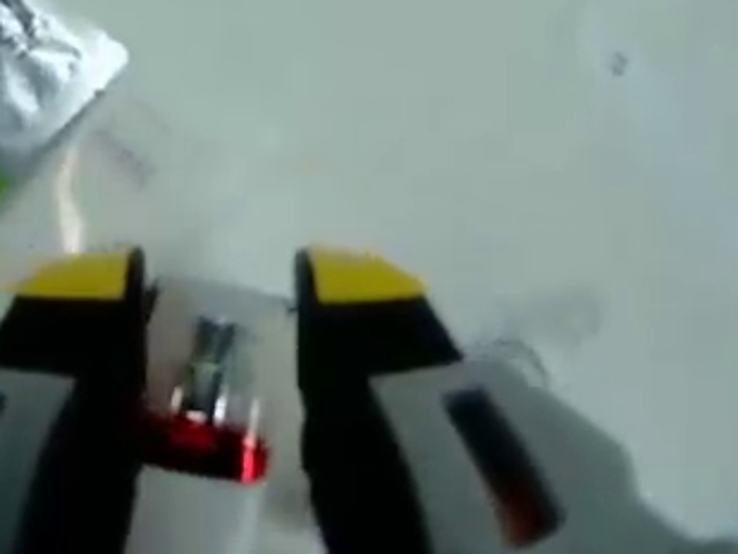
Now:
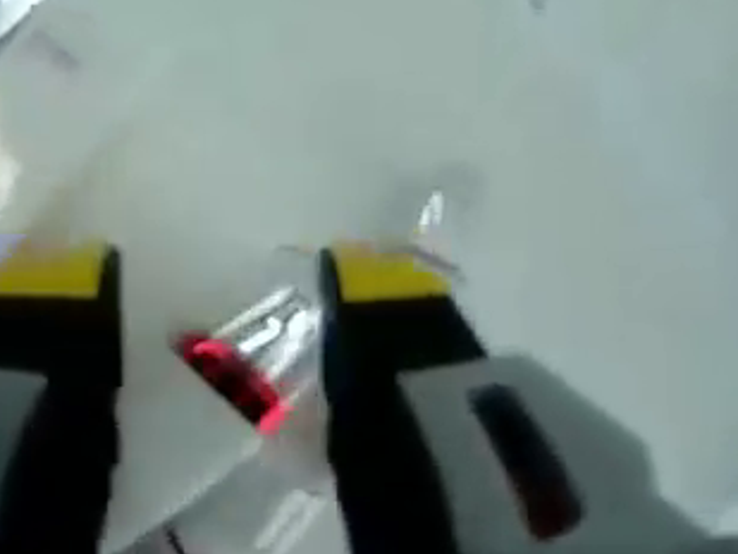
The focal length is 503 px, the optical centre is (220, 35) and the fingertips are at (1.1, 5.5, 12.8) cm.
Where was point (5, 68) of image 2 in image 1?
[70, 166]
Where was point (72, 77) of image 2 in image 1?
[144, 182]
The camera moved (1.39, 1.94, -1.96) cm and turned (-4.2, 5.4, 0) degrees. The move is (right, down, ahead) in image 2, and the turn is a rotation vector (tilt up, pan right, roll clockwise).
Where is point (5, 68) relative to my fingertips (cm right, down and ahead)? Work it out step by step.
Same point in image 1: (70, 166)
Lens distortion: too large to triangulate
Depth ≈ 16.5 cm
Right of the camera ≈ -7.6 cm
Down from the camera ≈ 1.2 cm
From the fingertips = (right, down, depth) − fingertips = (-7.6, 1.2, 16.5) − (1.1, 5.5, 12.8) = (-8.7, -4.3, 3.7) cm
Between the fingers? no
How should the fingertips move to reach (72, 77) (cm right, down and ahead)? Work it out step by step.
Same point in image 1: (144, 182)
Lens distortion: small
Corrected for the turn = (144, 182) rotated by (4.2, -5.4, 0) degrees = (97, 145)
Disparity in y = 145 − 77 = 68 px
Pixels from centre = 145 − 35 = 110 px
Depth = (focal length × move down − pixels from centre × move ahead) / disparity = (503 × 1.94 − 110 × (-1.96)) / 68 = (975.82 − (-215.6)) / 68 = 1191.42 / 68 = 17.5 cm
Right of the camera ≈ -5.3 cm
Down from the camera ≈ 1.5 cm
From the fingertips = (right, down, depth) − fingertips = (-5.3, 1.5, 17.5) − (1.1, 5.5, 12.8) = (-6.4, -4.0, 4.7) cm
Between the fingers? no
